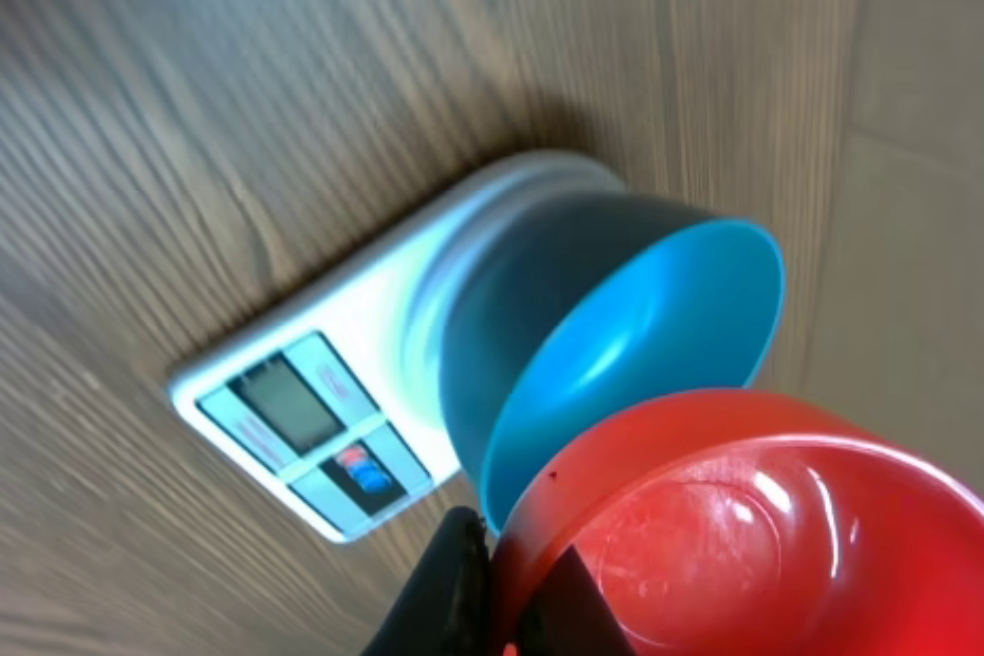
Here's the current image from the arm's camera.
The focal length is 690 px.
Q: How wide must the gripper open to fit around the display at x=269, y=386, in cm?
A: About 2.2 centimeters
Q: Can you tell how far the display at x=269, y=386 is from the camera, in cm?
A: About 27.5 centimeters
